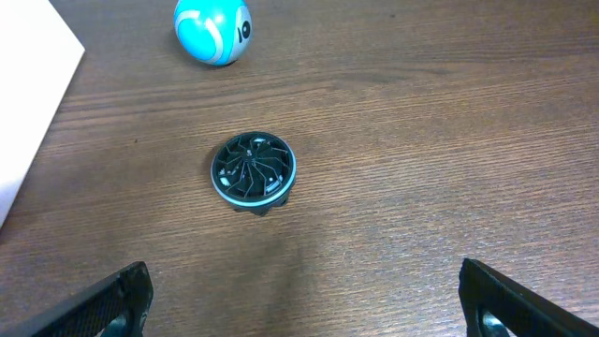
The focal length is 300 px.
Does point (86, 15) or point (293, 282) sit farther from the camera?
Point (86, 15).
How far does point (293, 282) sit from point (145, 202)?
11.1 cm.
Quick one: depth of point (290, 142)?
22.3 cm.
I'm trying to figure out if point (81, 313) or point (476, 26) is closer to the camera. Which?
Point (81, 313).
which is nearer, point (518, 21) or point (145, 202)
Point (145, 202).
Report the point-to-point distance between point (86, 15) and point (518, 21).
42.7 cm.
